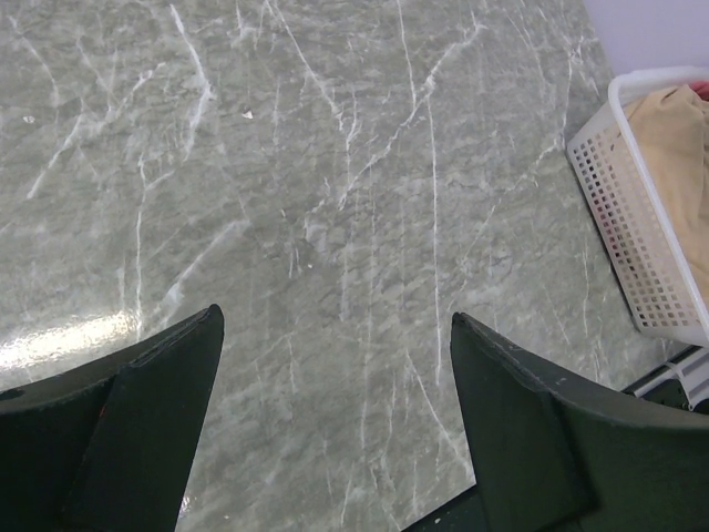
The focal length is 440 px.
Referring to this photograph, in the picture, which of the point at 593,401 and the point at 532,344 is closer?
the point at 593,401

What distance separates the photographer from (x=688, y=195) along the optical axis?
1.778 feet

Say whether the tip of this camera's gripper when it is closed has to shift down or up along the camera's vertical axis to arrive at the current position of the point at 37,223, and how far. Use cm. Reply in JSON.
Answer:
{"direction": "up", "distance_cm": 5.3}

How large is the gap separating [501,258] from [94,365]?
47.0 cm

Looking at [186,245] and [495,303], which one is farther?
[495,303]

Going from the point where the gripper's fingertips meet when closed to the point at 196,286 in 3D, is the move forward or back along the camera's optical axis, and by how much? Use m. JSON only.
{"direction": "forward", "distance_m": 0.216}

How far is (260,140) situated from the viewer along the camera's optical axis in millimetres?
417

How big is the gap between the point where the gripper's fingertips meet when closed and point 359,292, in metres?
0.27

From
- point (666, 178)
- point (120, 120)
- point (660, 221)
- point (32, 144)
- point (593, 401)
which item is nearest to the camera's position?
point (593, 401)

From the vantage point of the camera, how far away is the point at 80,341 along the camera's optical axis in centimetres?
32.3

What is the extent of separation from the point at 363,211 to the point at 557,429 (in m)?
0.38

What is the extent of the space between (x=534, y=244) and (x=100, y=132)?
473 mm

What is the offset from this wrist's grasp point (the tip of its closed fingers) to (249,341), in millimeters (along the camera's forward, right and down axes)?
(223, -83, 45)

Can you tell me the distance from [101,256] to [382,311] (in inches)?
9.85

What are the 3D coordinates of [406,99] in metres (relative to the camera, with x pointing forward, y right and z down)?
(0.500, 0.061, -0.196)

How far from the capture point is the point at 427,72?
0.52 m

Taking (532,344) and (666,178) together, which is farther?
(666,178)

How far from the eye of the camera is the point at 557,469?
2.89 inches

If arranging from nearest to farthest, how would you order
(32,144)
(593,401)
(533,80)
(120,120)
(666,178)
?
(593,401) → (32,144) → (120,120) → (666,178) → (533,80)

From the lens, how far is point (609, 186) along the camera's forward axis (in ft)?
1.74

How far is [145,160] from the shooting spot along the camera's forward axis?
14.62 inches

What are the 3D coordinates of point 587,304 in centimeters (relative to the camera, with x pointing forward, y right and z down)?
(54.2, 29.5, 4.5)

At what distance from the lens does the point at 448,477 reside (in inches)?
16.38

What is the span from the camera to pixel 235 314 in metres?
0.37

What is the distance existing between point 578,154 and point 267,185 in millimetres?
412

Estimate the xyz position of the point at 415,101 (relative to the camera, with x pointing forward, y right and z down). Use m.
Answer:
(0.505, 0.074, -0.195)

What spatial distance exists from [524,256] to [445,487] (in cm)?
27.3
